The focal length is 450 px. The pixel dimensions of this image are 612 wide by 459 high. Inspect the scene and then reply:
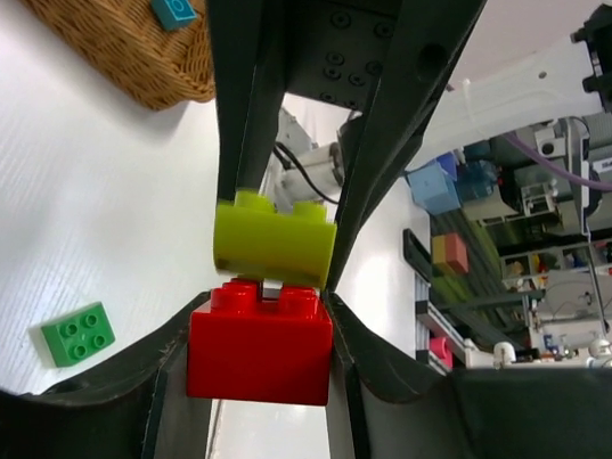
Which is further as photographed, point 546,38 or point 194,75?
point 546,38

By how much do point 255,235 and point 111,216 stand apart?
290 millimetres

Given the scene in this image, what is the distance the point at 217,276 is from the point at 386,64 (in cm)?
36.3

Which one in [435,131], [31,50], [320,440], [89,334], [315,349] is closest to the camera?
[315,349]

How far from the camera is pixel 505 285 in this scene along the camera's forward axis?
5.216 m

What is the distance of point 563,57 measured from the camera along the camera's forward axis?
0.414 m

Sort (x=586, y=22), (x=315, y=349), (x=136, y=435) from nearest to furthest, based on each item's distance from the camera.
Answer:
(x=136, y=435) → (x=315, y=349) → (x=586, y=22)

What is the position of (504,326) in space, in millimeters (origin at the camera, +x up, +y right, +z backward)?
(-707, 1443, -3273)

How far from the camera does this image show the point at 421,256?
1.001m

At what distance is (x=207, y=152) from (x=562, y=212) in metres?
5.288

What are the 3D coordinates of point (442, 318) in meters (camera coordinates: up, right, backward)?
(-0.199, 0.305, -1.004)

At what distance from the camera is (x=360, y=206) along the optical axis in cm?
14.3

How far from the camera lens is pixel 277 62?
0.517 ft

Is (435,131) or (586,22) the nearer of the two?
(586,22)

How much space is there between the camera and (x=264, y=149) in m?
0.168

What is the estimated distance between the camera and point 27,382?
0.282 metres

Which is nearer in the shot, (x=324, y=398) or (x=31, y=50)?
(x=324, y=398)

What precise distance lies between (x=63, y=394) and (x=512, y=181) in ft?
17.786

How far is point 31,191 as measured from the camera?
0.313m

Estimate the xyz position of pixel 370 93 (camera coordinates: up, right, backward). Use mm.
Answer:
(41, 20, -138)

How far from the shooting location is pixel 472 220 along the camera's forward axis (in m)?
4.720

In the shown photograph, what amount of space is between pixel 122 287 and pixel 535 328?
9.578 ft

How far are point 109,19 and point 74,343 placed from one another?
0.791 feet
